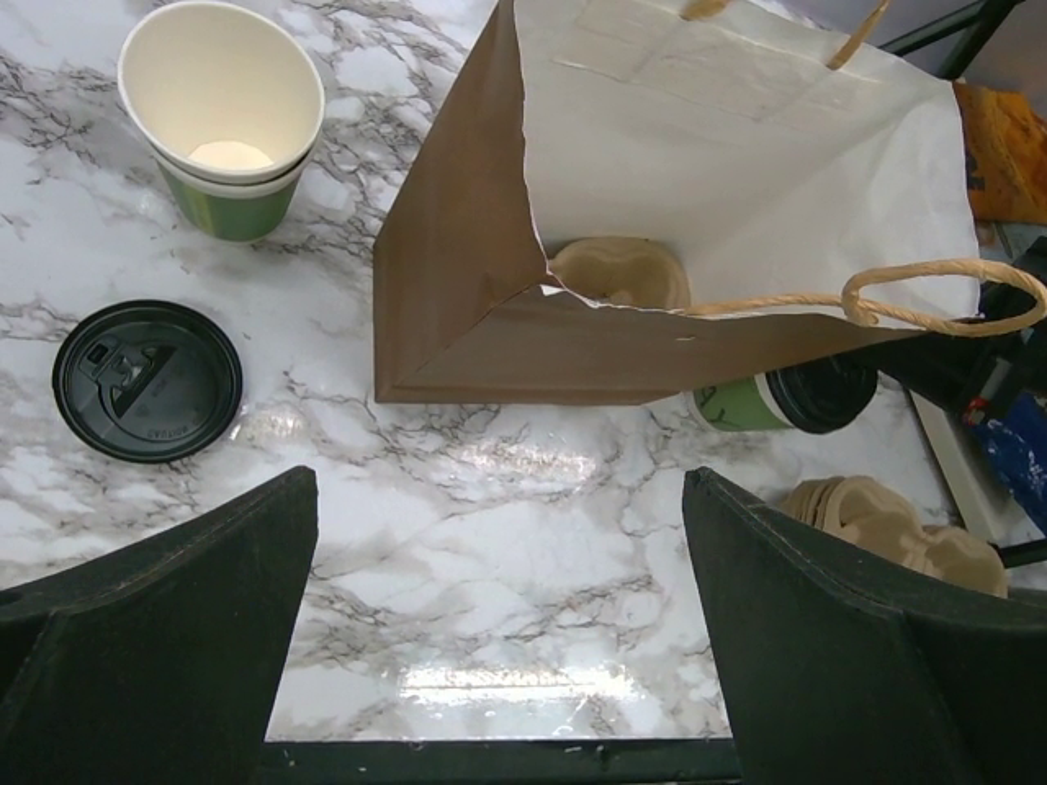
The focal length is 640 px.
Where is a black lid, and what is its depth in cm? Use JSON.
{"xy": [148, 380], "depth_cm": 36.2}
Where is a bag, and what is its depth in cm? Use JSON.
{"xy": [627, 118], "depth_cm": 30.6}
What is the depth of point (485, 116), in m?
0.229
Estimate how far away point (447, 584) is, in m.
0.432
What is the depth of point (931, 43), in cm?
64.0
